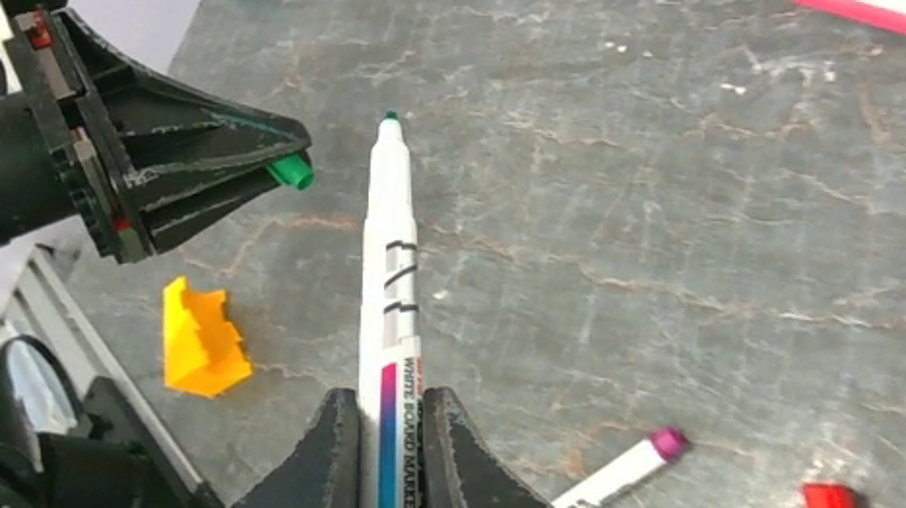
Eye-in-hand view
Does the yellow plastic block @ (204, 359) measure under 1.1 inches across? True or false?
false
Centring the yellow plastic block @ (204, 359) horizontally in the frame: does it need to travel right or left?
right
